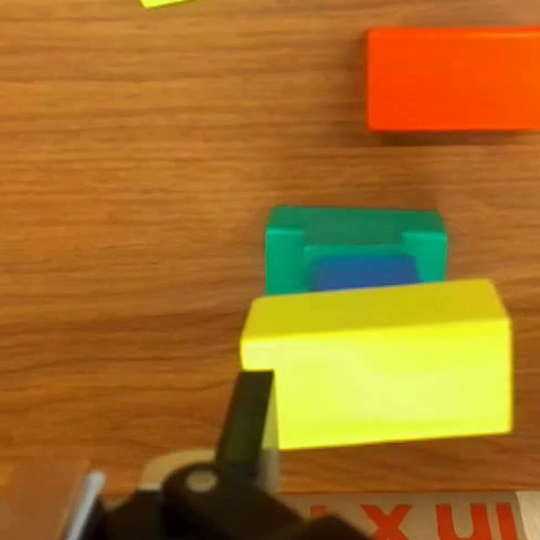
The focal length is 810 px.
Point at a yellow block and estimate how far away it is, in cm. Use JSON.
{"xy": [391, 373], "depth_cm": 18.2}
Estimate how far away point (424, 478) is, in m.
0.33
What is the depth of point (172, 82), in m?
0.27
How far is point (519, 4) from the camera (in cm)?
26.5
